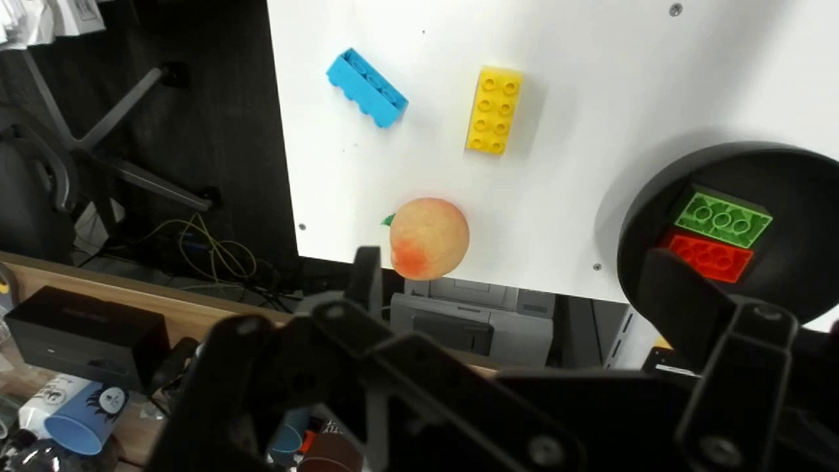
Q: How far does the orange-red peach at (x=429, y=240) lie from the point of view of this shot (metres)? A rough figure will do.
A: 0.40 metres.
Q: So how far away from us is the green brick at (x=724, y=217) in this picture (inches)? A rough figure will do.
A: 16 inches.
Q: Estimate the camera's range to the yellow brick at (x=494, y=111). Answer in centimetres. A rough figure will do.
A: 38 centimetres.
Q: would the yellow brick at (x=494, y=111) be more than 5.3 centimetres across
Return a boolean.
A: False
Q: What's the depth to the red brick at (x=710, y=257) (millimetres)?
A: 412 millimetres.
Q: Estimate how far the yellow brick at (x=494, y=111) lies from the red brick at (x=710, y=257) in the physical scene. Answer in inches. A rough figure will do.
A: 9 inches.
